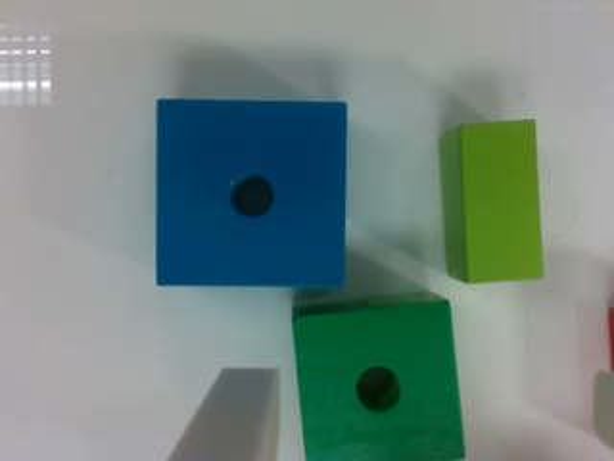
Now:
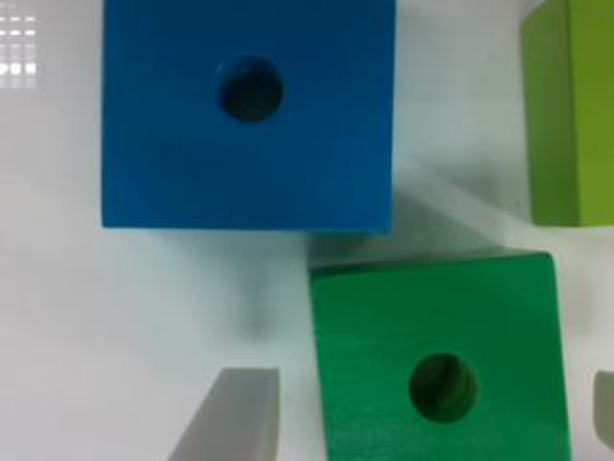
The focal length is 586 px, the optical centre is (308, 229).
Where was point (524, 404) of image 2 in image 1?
[432, 399]
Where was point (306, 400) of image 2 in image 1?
[291, 396]
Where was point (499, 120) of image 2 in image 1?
[425, 202]
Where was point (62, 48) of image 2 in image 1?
[123, 156]
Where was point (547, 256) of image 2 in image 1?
[447, 303]
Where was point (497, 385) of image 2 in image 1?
[414, 386]
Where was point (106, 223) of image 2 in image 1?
[159, 282]
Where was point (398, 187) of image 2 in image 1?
[355, 249]
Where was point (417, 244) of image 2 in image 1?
[368, 289]
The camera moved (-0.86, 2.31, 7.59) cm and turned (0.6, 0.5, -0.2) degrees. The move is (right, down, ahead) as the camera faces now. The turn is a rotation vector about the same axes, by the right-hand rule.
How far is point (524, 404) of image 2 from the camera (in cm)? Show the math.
In image 1: (432, 399)
Lens distortion: small
Without the rotation = (432, 399) rotated by (-0.6, -0.5, 0.2) degrees = (426, 406)
Shift in x = 426 - 524 = -98 px
Pixels from centre = 426 - 308 = 118 px
Depth = (focal length × move right - pixels from centre × move ahead) / shift = (586 × (-0.86) - 118 × 7.59) / (-98) = (-503.96 - 895.62) / (-98) = -1399.58 / (-98) = 14.3 cm
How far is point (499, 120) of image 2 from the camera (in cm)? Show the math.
In image 1: (425, 202)
Lens distortion: small
Without the rotation = (425, 202) rotated by (-0.6, -0.5, 0.2) degrees = (420, 209)
Shift in y = 209 - 120 = 89 px
Pixels from centre = 209 - 229 = -20 px
Depth = (focal length × move down - pixels from centre × move ahead) / shift = (586 × 2.31 - (-20) × 7.59) / 89 = (1353.66 - (-151.8)) / 89 = 1505.46 / 89 = 16.9 cm
